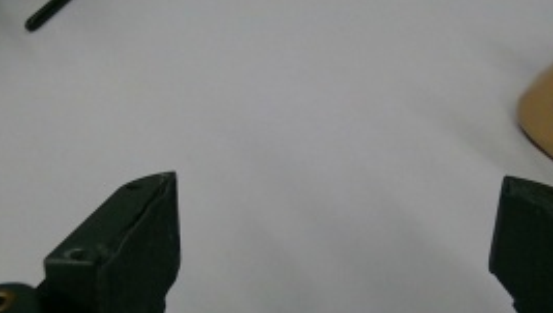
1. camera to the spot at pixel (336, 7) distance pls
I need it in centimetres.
approximately 33.2 cm
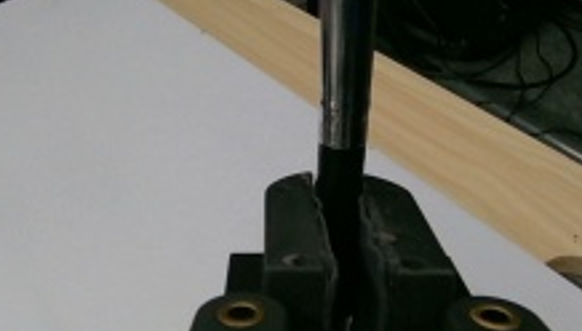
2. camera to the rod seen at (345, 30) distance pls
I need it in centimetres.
approximately 8.2 cm
